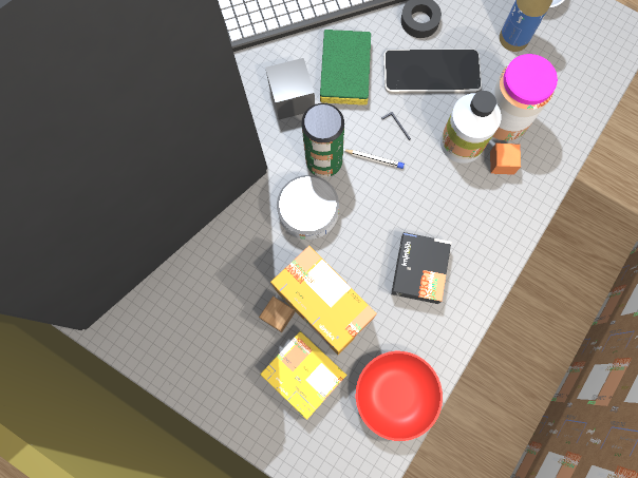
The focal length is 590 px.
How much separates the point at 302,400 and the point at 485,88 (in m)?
0.522

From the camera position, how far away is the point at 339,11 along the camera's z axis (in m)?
0.897

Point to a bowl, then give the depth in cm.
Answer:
[398,396], 77.3 cm

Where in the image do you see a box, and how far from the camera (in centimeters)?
[421, 268], 78.7 centimeters

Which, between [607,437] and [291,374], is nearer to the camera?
[291,374]

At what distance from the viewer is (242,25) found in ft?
2.925

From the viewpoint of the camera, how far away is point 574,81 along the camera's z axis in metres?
0.878

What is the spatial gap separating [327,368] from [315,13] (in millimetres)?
526

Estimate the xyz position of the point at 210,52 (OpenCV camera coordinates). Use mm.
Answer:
(-94, -163, 521)

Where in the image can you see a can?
[323,139]

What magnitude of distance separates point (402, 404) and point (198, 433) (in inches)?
14.31

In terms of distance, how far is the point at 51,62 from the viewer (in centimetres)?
39.7

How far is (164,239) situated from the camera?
0.764 metres

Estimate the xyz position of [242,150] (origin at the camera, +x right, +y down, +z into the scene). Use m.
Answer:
(-0.093, -0.108, 0.731)

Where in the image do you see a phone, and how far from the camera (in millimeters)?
(432, 71), 877 millimeters

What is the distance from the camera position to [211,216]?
2.714 ft

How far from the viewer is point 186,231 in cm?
80.0

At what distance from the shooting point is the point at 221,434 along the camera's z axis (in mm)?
771

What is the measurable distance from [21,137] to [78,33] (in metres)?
0.091
